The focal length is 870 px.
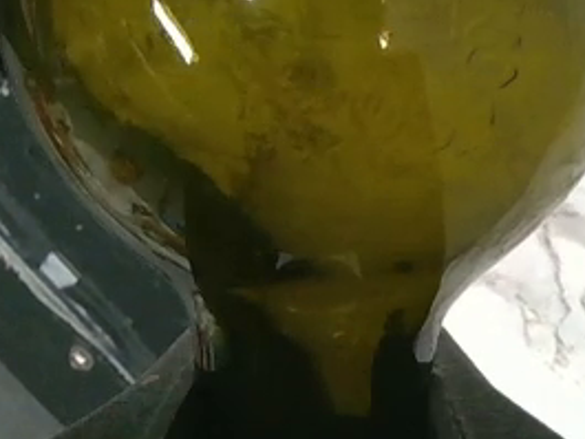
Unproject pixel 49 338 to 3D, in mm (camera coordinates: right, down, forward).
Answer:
(-110, 55, 406)

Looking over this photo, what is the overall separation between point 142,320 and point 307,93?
31.2cm

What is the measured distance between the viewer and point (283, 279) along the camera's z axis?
3.70 inches

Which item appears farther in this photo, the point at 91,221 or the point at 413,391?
the point at 91,221

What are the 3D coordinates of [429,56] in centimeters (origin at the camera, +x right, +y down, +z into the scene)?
(1.2, -1.5, 7.8)

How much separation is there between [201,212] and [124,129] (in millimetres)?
11

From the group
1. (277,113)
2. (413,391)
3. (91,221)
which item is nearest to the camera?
(277,113)

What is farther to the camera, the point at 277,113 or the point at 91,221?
the point at 91,221

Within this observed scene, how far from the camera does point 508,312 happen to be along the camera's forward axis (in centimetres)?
30.5

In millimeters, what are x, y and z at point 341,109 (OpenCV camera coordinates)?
(5, -10, 79)

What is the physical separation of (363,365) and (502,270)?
20.9 centimetres

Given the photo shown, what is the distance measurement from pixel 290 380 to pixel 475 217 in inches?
1.20

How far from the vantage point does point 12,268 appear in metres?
0.396

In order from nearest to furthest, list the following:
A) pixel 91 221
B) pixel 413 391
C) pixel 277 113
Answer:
pixel 277 113, pixel 413 391, pixel 91 221

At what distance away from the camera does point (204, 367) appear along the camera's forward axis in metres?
0.114

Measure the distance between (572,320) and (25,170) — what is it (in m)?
0.228

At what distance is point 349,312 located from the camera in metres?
0.097

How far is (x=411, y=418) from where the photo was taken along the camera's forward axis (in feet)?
0.347

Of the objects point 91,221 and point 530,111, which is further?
point 91,221

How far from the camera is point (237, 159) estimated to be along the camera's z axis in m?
0.082

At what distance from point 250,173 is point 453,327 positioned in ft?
0.808

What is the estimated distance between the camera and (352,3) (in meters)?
0.076

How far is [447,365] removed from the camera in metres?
0.113
